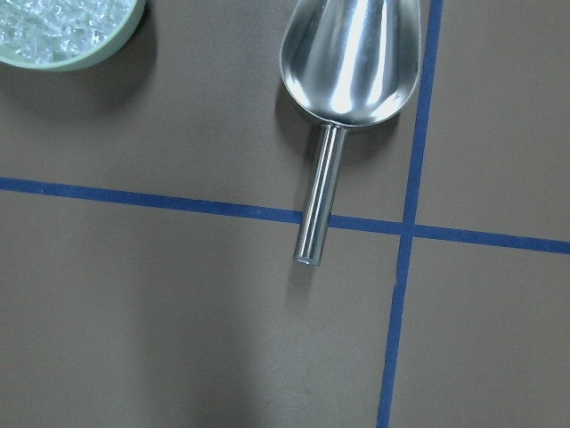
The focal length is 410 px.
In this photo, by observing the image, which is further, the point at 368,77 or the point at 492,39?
the point at 492,39

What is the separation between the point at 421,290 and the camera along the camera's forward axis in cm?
32.6

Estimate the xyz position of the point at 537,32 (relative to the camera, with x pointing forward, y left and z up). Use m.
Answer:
(0.319, -0.196, 0.140)

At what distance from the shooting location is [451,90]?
1.051 ft

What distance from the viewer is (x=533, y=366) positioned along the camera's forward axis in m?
0.328

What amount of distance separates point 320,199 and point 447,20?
17.5 cm

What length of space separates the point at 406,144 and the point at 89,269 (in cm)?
26.7

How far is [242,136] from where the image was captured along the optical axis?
320 mm

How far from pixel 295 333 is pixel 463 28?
0.891 feet

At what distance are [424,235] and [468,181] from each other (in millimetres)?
55

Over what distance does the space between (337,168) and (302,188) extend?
1.50 inches

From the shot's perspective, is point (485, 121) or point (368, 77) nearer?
point (368, 77)

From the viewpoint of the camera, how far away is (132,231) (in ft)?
1.056

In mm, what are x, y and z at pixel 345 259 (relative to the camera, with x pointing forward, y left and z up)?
(324, -46, -37)

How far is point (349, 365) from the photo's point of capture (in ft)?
1.071

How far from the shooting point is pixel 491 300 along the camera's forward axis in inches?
12.85

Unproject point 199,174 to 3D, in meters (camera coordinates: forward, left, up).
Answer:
(0.321, 0.067, 0.030)

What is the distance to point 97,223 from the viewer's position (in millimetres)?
322

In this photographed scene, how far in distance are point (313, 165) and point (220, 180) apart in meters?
0.073

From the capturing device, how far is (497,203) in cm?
32.4
